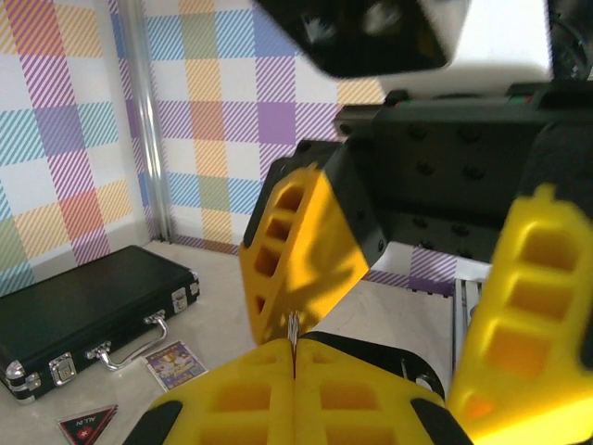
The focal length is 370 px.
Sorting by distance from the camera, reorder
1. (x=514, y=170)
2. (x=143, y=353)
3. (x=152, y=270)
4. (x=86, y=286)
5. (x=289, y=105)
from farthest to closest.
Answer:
(x=289, y=105) > (x=152, y=270) > (x=86, y=286) > (x=143, y=353) > (x=514, y=170)

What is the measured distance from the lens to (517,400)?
0.240ft

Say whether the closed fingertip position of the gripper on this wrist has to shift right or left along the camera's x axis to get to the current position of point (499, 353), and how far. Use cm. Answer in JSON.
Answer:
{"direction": "right", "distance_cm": 4.4}

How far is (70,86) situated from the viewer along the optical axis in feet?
2.327

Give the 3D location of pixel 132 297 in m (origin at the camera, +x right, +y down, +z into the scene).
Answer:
(-0.252, 0.116, 0.573)

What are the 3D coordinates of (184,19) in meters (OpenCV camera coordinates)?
(-0.228, -0.436, 0.773)

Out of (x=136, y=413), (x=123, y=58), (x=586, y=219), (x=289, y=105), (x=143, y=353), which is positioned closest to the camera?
(x=586, y=219)

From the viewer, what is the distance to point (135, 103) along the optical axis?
0.854 metres

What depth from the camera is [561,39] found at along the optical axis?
0.139 m

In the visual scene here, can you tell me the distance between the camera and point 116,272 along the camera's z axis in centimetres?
64.8

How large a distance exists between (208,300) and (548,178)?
656 millimetres

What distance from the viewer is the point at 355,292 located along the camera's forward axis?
2.312 ft

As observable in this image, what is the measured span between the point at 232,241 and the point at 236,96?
358 millimetres

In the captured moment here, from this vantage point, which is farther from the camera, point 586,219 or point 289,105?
point 289,105

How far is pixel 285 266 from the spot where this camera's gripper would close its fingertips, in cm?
3.2

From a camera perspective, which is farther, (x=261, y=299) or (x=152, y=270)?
(x=152, y=270)

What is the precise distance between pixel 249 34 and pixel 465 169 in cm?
72.9

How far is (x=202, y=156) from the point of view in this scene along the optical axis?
88.4 cm

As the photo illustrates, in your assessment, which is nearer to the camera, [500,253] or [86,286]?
[500,253]

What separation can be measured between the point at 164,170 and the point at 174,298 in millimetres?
431

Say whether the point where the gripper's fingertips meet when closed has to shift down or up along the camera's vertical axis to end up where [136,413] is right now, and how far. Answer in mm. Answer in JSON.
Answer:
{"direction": "down", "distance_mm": 203}

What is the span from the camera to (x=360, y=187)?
143 mm

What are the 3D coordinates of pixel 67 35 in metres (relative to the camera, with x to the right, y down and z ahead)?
(-0.428, -0.359, 0.688)

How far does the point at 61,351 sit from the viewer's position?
0.476 m

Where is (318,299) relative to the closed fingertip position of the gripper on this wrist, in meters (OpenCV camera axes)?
(0.009, -0.008, 0.039)

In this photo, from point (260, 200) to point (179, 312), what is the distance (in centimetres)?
56.4

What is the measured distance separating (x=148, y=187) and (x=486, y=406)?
0.963m
